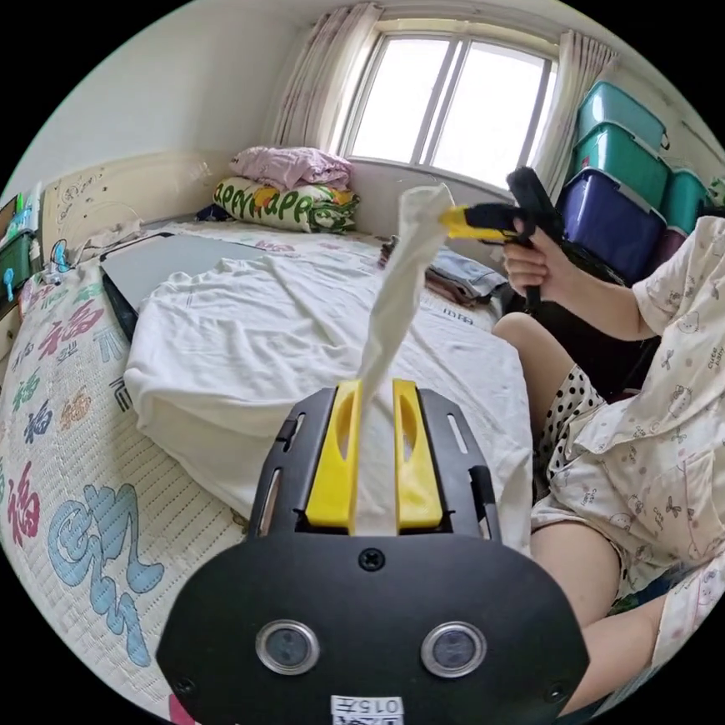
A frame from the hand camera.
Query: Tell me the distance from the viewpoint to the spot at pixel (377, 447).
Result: Approximately 26.9 centimetres
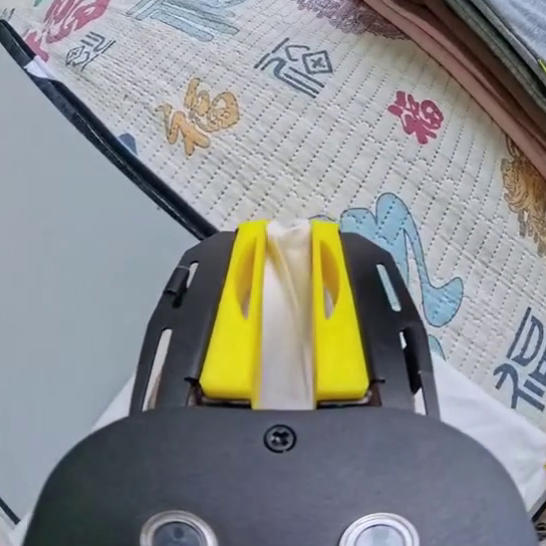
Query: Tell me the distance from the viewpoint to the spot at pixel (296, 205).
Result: Approximately 25.2 centimetres
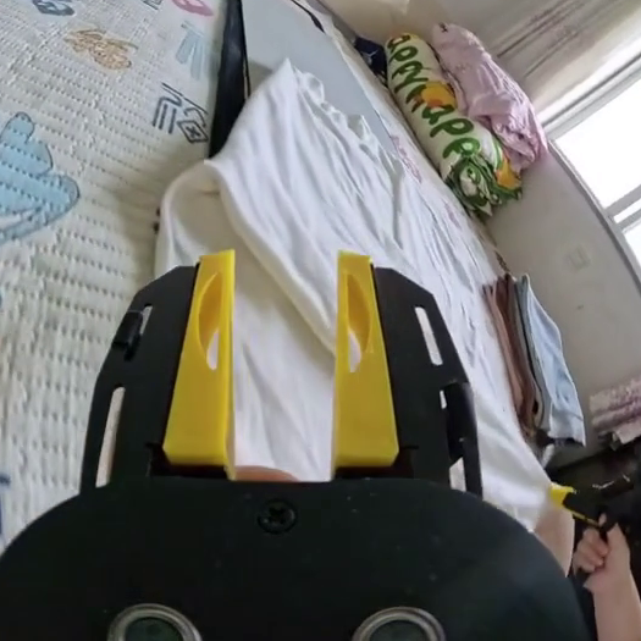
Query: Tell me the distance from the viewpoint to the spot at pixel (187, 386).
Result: Approximately 7.6 centimetres
